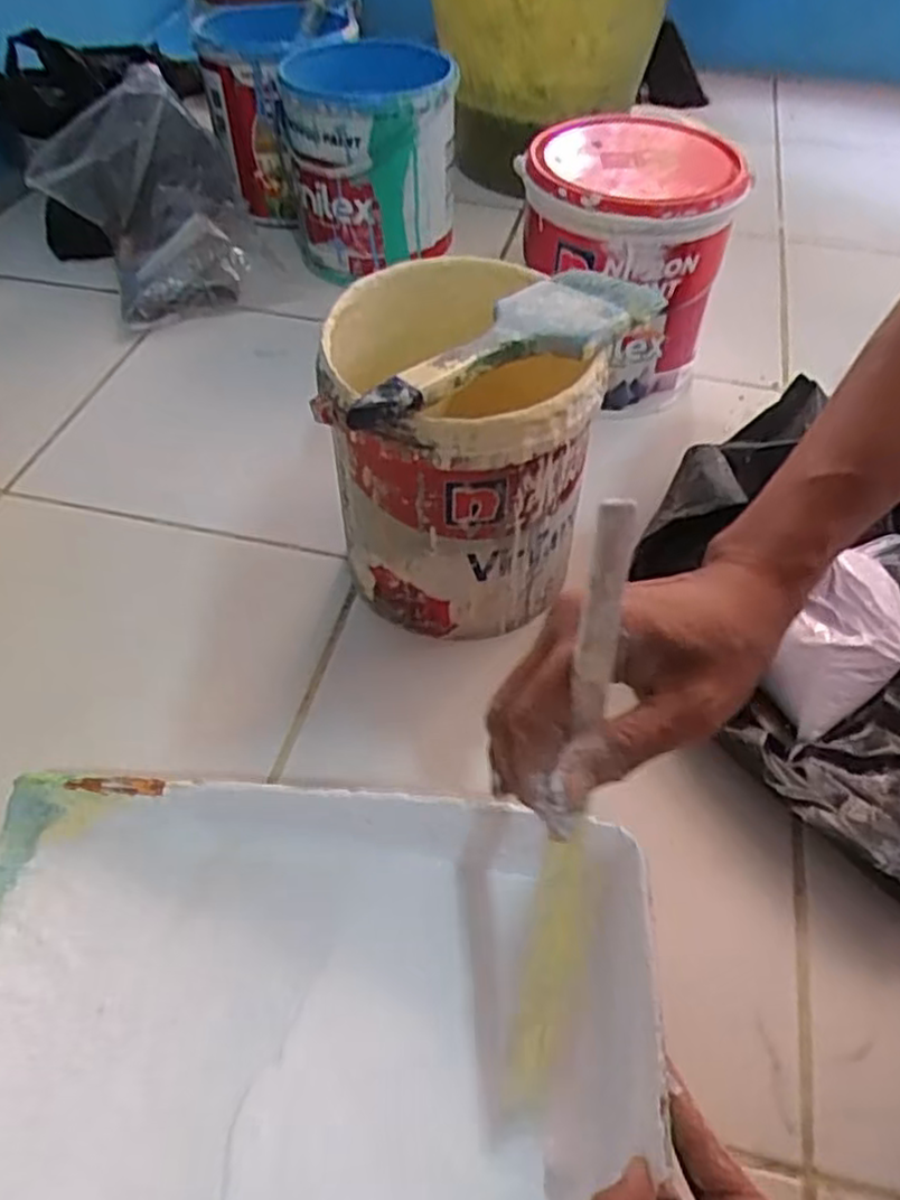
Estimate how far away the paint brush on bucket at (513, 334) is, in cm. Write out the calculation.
Endpoints: (349, 406), (665, 300)
True size ≈ 18.6 cm
Size in pixels = √((665 − 349)² + (406 − 300)²) = 333 px
Focal length ≈ 800 px
Depth = focal length × true size / size in pixels = 800 × 18.6 / 333 = 44.7 cm
